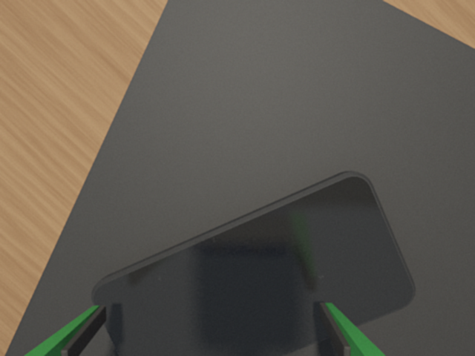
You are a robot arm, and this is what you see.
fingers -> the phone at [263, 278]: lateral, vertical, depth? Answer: right by 2.2 cm, then up by 0.9 cm, then forward by 1.1 cm
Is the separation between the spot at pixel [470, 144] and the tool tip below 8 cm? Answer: no
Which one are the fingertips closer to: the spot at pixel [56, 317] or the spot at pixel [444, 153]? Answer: the spot at pixel [56, 317]
